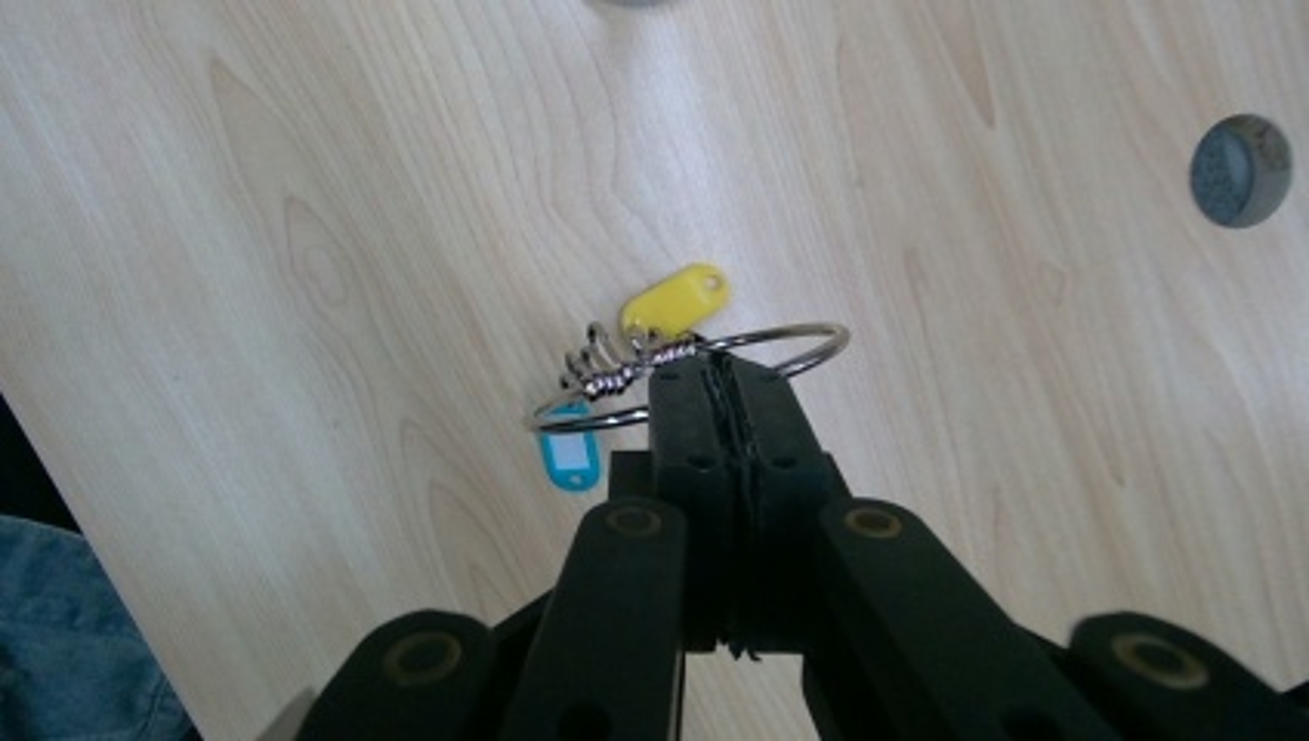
[request] From end to end, how long is the yellow tag at (x=683, y=301)?
[reply] 4.4 centimeters
[request] Give your best guess for how wide the yellow tag at (x=683, y=301) is.
[reply] 2.3 centimeters
[request] What's the camera's distance to the yellow tag at (x=683, y=301)?
[reply] 27.7 centimeters
